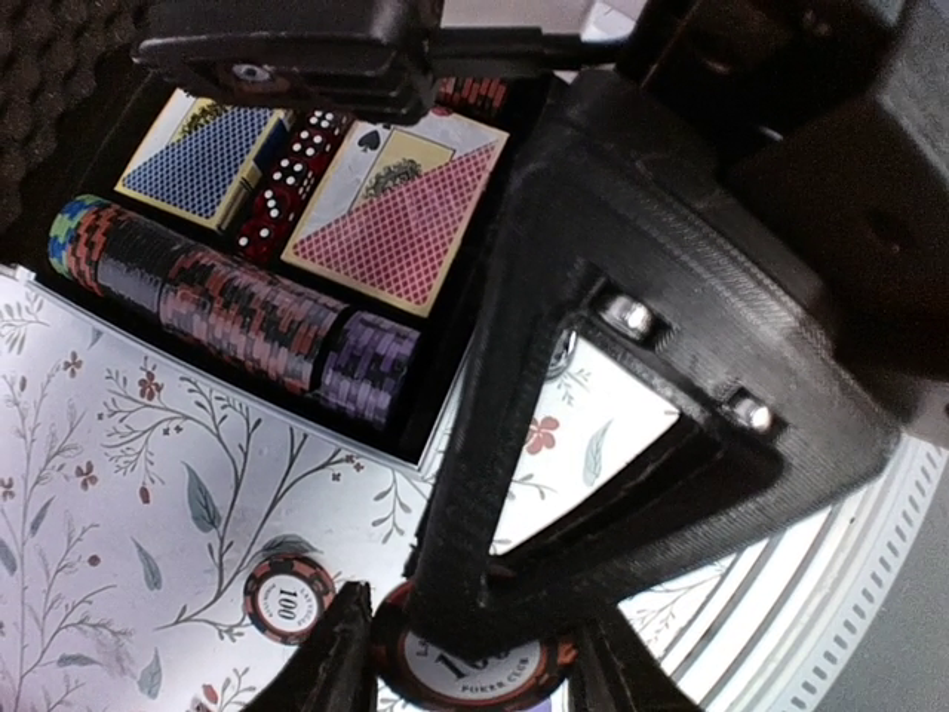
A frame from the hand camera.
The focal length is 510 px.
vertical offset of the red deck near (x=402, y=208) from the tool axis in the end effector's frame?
The up/down offset of the red deck near (x=402, y=208) from the tool axis, in the end effector's frame, is 5 cm up.
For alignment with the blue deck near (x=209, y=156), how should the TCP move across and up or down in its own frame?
Move the gripper 12 cm left and 8 cm up.
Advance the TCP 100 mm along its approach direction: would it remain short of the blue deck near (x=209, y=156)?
Yes.
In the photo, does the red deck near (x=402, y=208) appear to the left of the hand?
Yes.
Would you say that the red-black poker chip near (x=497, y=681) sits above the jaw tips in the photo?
No.
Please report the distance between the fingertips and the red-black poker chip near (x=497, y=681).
About 2 cm straight-line.
